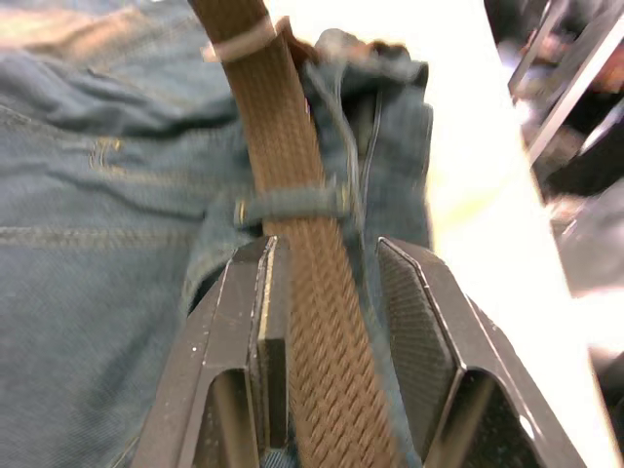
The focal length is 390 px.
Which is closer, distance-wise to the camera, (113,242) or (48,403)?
(48,403)

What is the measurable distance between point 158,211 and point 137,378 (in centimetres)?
9.5

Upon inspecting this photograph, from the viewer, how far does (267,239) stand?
9.1cm

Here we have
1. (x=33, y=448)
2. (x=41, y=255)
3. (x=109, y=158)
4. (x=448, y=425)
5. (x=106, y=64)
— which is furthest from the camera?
(x=106, y=64)

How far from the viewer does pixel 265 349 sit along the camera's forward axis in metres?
0.064

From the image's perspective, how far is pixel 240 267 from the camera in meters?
0.077

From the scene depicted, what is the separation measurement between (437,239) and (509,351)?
165mm

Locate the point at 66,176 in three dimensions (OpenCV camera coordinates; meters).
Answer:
(-0.141, -0.034, 0.220)

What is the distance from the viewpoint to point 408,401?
0.077 m

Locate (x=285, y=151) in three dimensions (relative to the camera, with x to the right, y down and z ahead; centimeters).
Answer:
(-1.2, -4.2, 19.1)

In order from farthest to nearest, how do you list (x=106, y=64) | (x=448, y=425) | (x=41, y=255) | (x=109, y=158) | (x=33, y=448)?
1. (x=106, y=64)
2. (x=109, y=158)
3. (x=41, y=255)
4. (x=33, y=448)
5. (x=448, y=425)

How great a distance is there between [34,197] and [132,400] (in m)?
0.137

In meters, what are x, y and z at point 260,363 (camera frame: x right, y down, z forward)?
(-0.008, 0.021, 0.064)

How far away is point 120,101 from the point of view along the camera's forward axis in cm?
27.1

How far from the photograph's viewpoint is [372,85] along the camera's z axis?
0.758 feet

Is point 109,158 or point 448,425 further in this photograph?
point 109,158

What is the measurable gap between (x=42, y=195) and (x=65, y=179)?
0.054 ft

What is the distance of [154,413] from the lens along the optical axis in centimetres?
5.7

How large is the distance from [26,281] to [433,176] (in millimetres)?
239

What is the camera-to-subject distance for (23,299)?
167mm

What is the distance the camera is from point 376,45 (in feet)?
0.888

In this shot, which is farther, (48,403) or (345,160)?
(345,160)

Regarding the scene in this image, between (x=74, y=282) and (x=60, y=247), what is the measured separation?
0.025 metres
